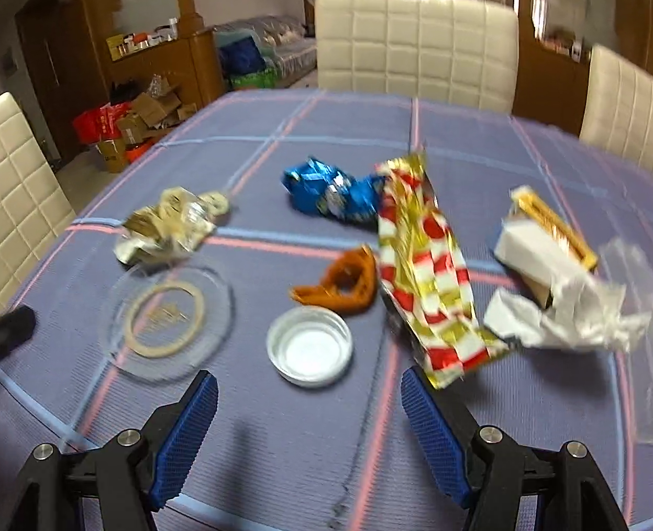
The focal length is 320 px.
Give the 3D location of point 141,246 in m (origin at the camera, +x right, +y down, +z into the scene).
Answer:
(-0.125, -0.015, 0.192)

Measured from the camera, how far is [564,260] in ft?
0.506

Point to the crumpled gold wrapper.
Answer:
[168,232]

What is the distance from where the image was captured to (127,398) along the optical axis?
0.453 feet

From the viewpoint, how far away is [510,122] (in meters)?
0.399

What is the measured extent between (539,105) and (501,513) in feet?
2.454

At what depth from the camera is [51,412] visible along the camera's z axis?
4.94 inches

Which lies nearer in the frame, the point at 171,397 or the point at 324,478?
the point at 324,478

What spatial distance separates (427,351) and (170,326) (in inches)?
5.55

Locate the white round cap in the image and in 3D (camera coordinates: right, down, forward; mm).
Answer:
(309, 347), at (-8, 41, 156)

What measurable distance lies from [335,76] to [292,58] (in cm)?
309.8

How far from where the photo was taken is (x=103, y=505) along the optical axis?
0.134 feet

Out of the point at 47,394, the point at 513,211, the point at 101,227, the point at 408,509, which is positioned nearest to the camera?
the point at 408,509

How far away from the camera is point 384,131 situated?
344mm

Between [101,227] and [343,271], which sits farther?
[101,227]

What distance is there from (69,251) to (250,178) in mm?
186

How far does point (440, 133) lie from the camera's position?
34.4 centimetres

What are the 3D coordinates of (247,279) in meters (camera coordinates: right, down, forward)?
(-0.048, 0.008, 0.195)

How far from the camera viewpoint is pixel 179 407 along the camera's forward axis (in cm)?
8.4
